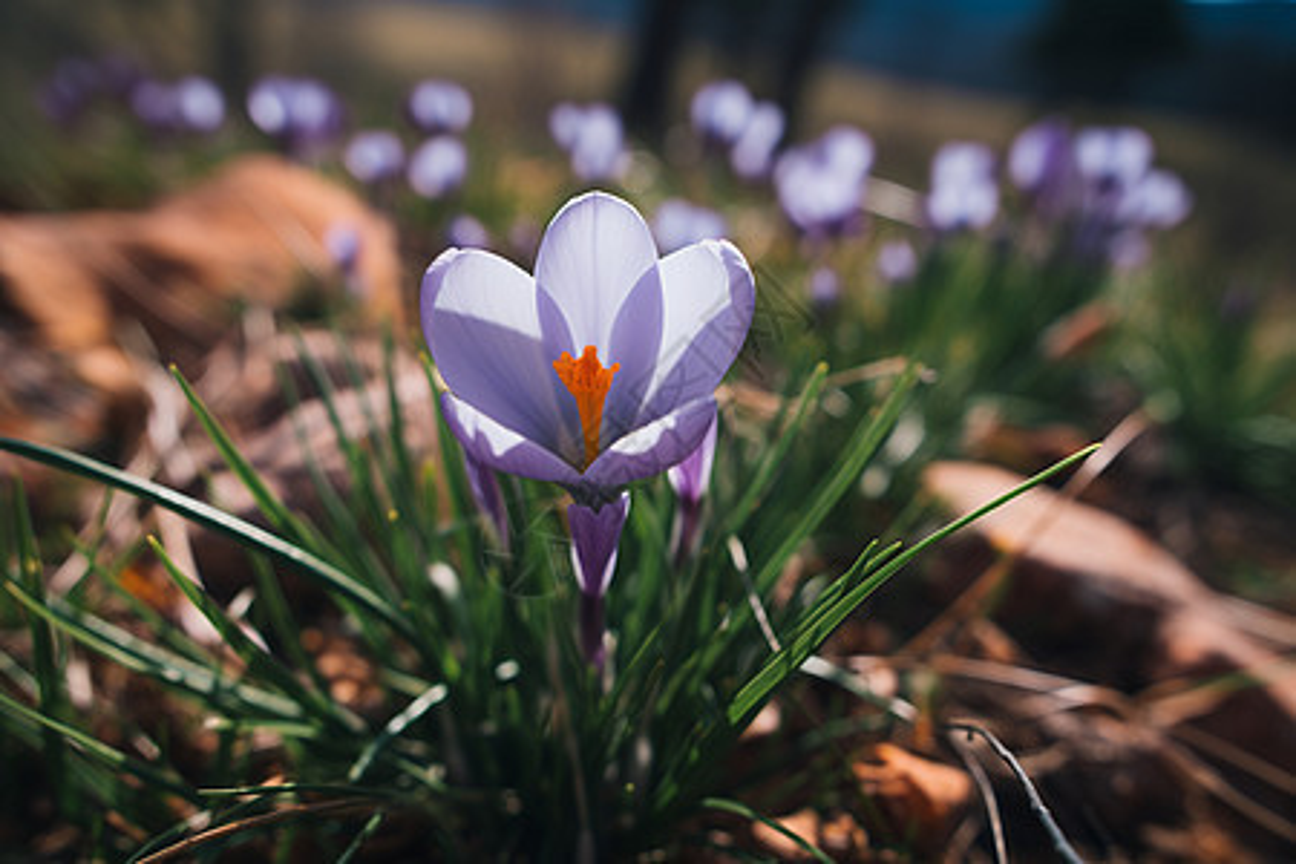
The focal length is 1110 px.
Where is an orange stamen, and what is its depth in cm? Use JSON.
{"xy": [586, 393], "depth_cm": 16.1}
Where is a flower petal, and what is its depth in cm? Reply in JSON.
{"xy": [496, 347], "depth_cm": 16.1}
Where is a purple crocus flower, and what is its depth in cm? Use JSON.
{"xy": [588, 361], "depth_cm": 16.2}
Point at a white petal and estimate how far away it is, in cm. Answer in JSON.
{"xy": [698, 324], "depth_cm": 15.8}
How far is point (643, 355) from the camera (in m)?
0.164
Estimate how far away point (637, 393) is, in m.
0.167
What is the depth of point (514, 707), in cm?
21.9
